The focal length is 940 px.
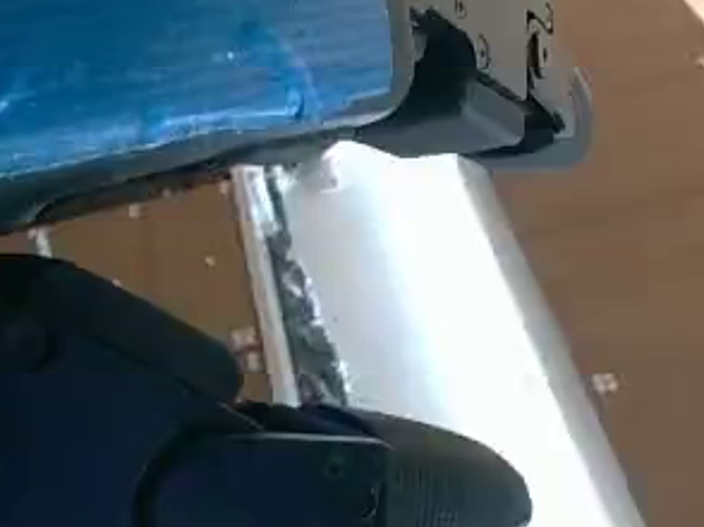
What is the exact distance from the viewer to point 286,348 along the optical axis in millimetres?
2651

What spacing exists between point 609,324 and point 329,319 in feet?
3.197

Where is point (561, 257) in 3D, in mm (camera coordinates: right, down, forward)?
(555, -15, 2452)

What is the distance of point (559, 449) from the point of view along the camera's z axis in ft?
7.731

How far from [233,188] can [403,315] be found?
2.121ft

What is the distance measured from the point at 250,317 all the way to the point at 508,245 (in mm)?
729

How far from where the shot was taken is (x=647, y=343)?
7.283 ft

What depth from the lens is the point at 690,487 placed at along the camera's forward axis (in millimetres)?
1945

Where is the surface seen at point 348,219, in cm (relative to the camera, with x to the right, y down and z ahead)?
(-0.7, -15.0, 326.4)

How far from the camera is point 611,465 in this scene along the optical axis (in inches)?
80.47

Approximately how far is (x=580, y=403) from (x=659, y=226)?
587mm

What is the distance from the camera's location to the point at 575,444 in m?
2.315

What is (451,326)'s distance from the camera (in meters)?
2.822

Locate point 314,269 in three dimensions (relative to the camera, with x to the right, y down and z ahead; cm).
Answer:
(-11.7, 2.2, 312.3)

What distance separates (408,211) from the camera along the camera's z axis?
3.216 metres

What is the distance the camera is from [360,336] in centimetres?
289.3

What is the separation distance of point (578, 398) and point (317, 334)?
0.907 meters
